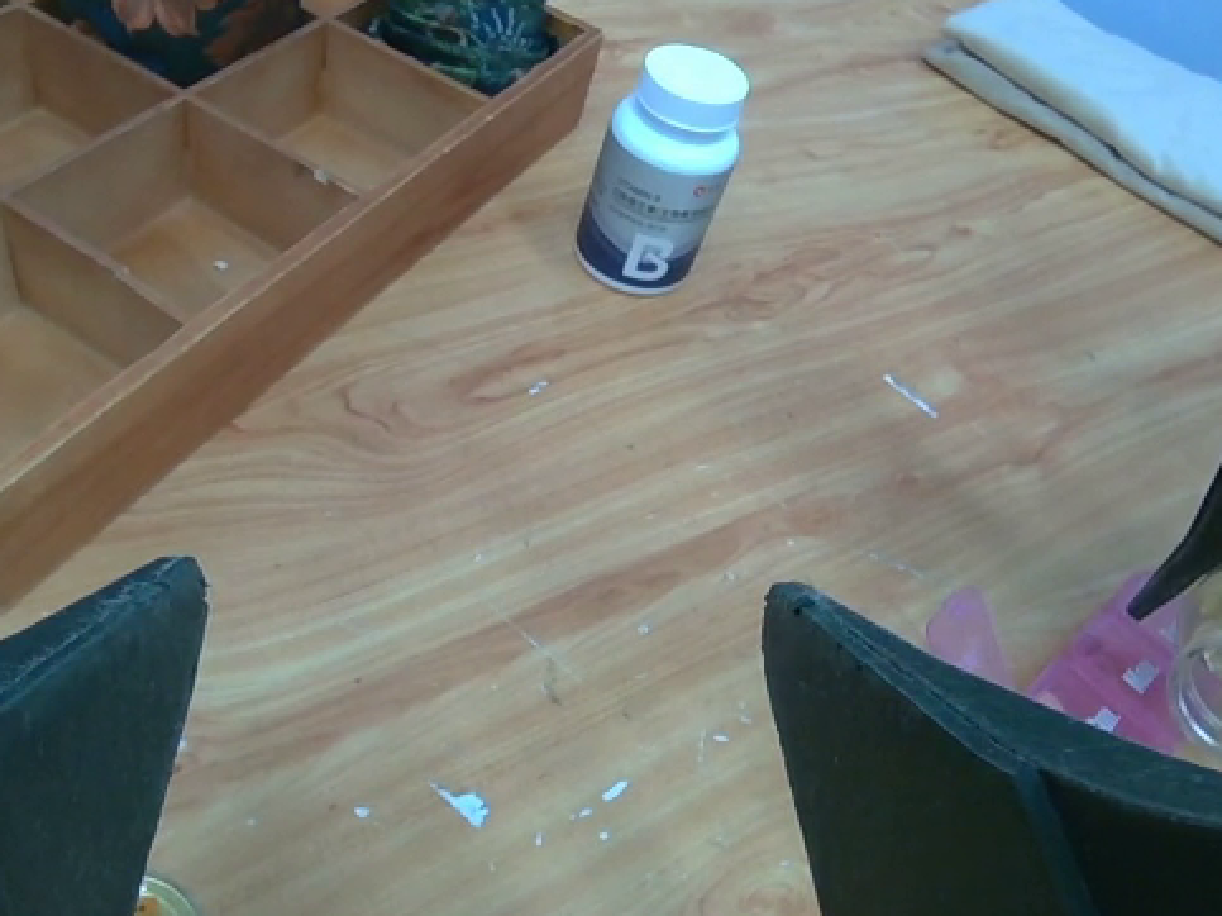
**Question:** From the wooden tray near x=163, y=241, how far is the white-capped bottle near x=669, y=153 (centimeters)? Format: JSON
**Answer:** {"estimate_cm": 19.2}

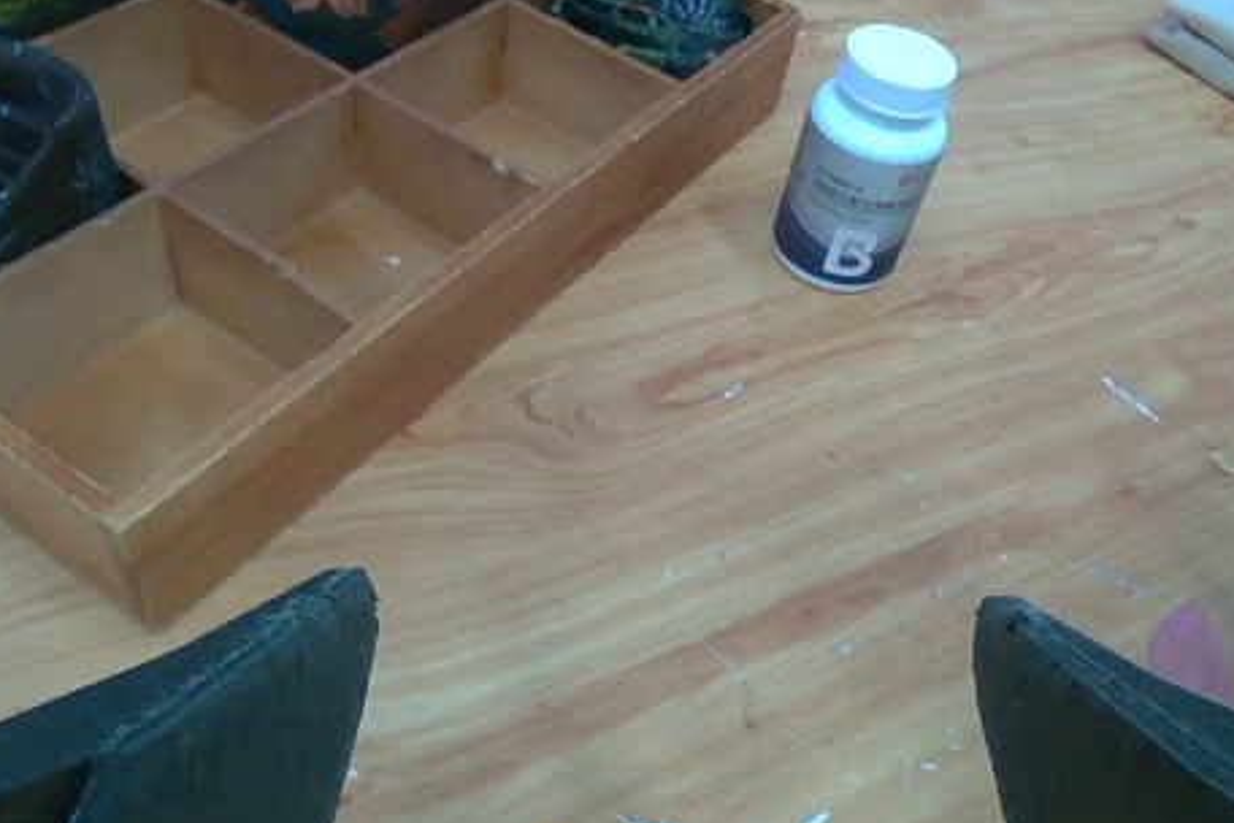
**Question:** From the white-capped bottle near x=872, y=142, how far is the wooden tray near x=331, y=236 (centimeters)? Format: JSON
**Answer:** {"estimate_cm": 19.2}

